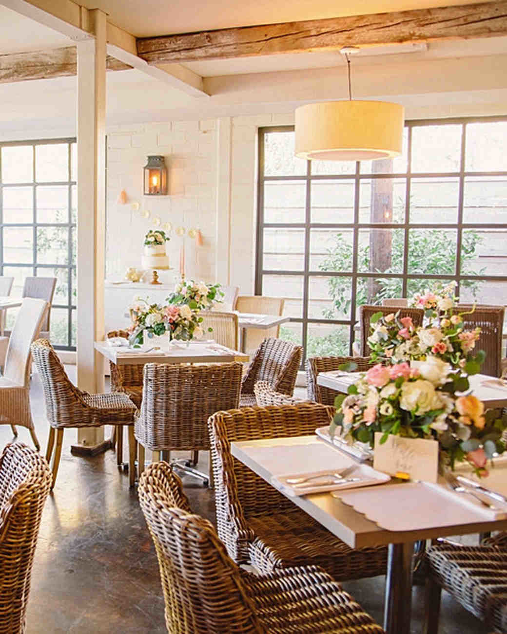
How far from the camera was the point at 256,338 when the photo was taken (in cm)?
711

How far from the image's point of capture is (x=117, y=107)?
727 centimetres

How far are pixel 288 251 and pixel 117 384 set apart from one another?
10.2ft

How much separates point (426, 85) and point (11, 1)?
3441mm

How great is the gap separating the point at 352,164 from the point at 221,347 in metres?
3.30

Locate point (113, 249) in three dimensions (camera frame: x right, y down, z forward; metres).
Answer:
(-1.57, -0.76, 8.16)

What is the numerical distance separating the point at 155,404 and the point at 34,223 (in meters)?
5.70

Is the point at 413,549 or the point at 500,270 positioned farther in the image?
the point at 500,270

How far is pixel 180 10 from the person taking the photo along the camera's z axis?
16.3 feet

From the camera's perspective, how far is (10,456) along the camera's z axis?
2.30 m

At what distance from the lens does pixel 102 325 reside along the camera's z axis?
5.03 meters

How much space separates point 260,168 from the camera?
7.63 m

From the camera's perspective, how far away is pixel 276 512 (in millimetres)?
2713

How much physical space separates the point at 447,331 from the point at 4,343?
4529 millimetres

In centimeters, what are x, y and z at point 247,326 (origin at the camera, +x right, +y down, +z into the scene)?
(-5, 8, 600)

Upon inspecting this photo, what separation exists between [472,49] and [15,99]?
475 cm

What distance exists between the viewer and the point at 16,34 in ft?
19.0

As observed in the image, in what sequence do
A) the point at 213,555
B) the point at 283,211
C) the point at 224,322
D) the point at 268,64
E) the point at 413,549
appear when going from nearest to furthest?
the point at 213,555
the point at 413,549
the point at 224,322
the point at 268,64
the point at 283,211

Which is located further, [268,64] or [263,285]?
[263,285]

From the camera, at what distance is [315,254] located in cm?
753

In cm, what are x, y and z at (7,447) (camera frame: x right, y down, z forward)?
(-79, 42, 235)

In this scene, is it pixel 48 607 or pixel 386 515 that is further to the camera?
pixel 48 607

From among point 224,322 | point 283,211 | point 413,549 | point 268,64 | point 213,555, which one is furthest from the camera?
point 283,211
